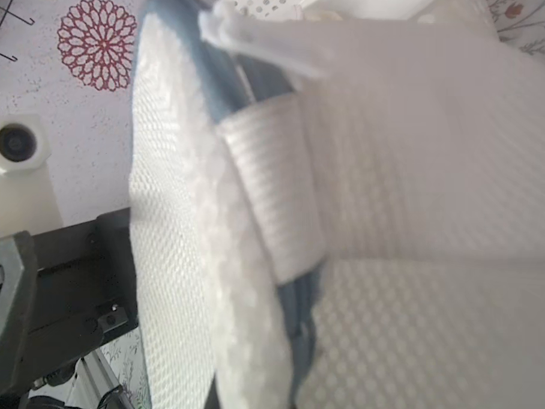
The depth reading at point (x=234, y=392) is seven centimetres.
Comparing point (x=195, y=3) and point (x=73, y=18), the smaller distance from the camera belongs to point (x=195, y=3).
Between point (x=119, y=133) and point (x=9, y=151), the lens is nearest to point (x=9, y=151).
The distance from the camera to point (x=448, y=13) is twenty-three centimetres.
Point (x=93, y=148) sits seventy-six centimetres from the camera.
